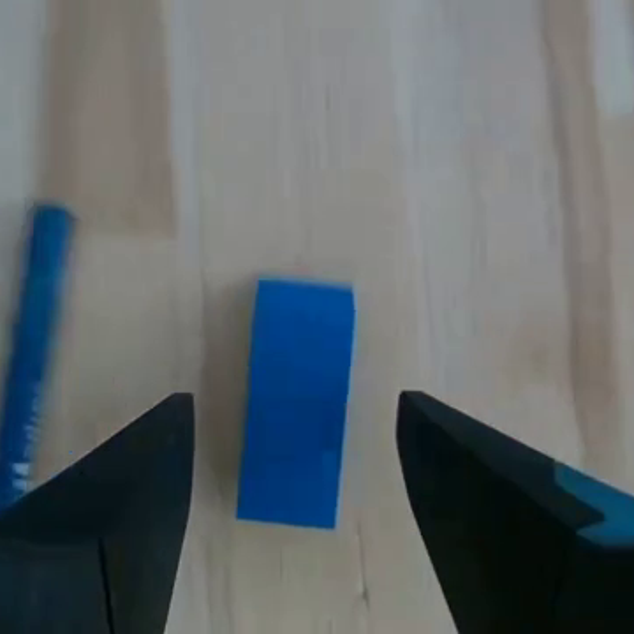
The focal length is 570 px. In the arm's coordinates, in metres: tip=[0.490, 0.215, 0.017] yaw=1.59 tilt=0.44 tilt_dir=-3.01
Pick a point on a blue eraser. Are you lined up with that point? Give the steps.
Blue eraser: at (294, 404)
Where the gripper would land: (301, 410)
Offset right in the picture ≈ -0.001 m
Offset up in the picture ≈ 0.002 m
Picture right, in the arm's axes = (cos(yaw), sin(yaw)) = (cos(1.59), sin(1.59)) = (-0.019, 1.000)
Picture up, in the arm's axes = (-sin(yaw), cos(yaw)) = (-1.000, -0.019)
Move = offset right × picture right + offset up × picture up = -0.001 × (-0.019, 1.000) + 0.002 × (-1.000, -0.019) = (-0.002, -0.001) m
Goal = tip + move = (0.490, 0.215) + (-0.002, -0.001) = (0.488, 0.214) m
Distance to move = √((-0.002)² + (-0.001)²) = 0.002 m
Lined up (within 0.02 m)? 0.002 < 0.02, so yes
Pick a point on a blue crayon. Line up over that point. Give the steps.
Blue crayon: at (29, 360)
Where the gripper would land: (301, 410)
Offset right in the picture ≈ -0.058 m
Offset up in the picture ≈ 0.010 m
Picture right, in the arm's axes = (cos(yaw), sin(yaw)) = (cos(1.59), sin(1.59)) = (-0.019, 1.000)
Picture up, in the arm's axes = (-sin(yaw), cos(yaw)) = (-1.000, -0.019)
Move = offset right × picture right + offset up × picture up = -0.058 × (-0.019, 1.000) + 0.010 × (-1.000, -0.019) = (-0.009, -0.058) m
Goal = tip + move = (0.490, 0.215) + (-0.009, -0.058) = (0.481, 0.157) m
Distance to move = √((-0.009)² + (-0.058)²) = 0.059 m
Lined up before the move (within 0.02 m)? 0.059 ≥ 0.02, so no
